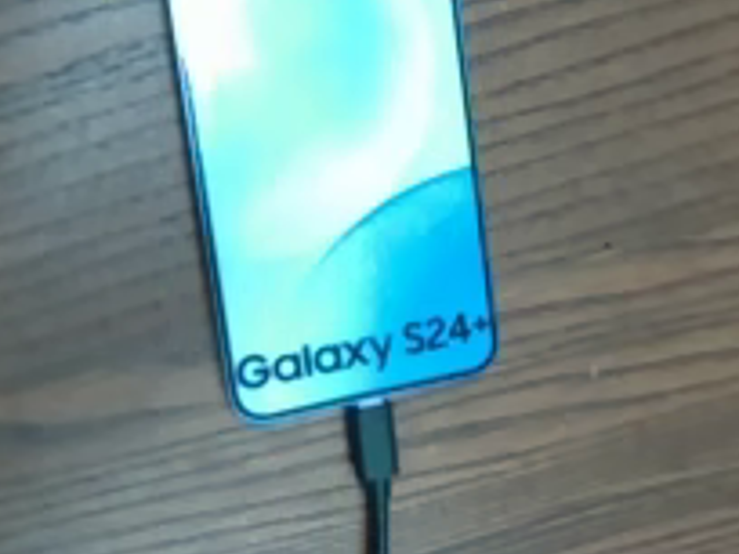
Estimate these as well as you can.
In the real scene, pixel x=458, y=338 and pixel x=671, y=302 are separated by 7 cm, point to point.
Judging by eye, pixel x=679, y=124 is 34 cm from the camera.
In this image, the depth of pixel x=451, y=277 is roughly 32 cm.
Relative to the camera, pixel x=671, y=302 sits at a depth of 35 cm.
The distance between the lens and pixel x=345, y=197 is 31 cm.
The camera is separated from pixel x=458, y=338 by 32 cm.
The distance separating pixel x=345, y=197 and pixel x=451, y=277 is roughly 4 cm.
